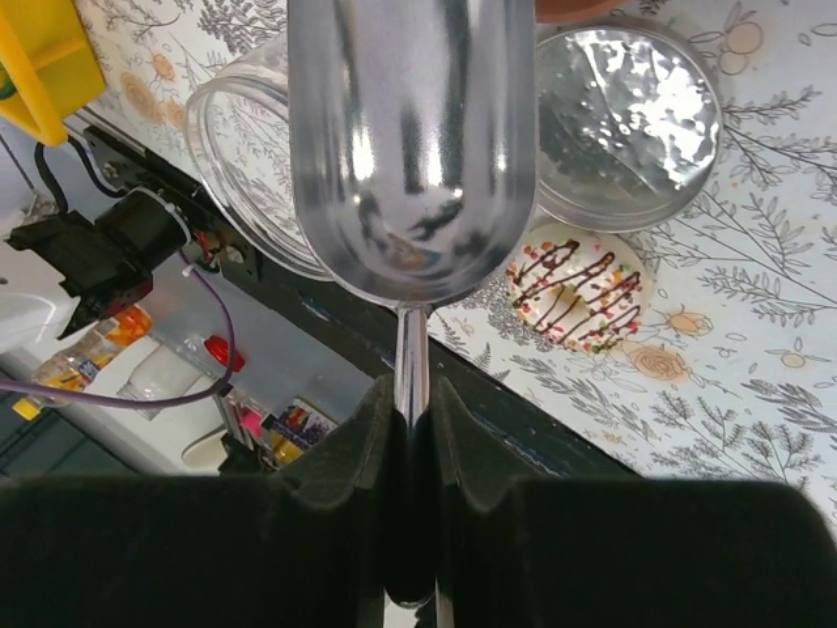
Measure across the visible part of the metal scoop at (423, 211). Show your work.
Real size ≈ 5.3 cm
Edges: (298, 214), (531, 210)
Size in the image = √((531 - 298)² + (214 - 210)²) = 233 px
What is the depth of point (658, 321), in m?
0.26
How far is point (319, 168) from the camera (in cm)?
11.2
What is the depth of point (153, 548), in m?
0.03
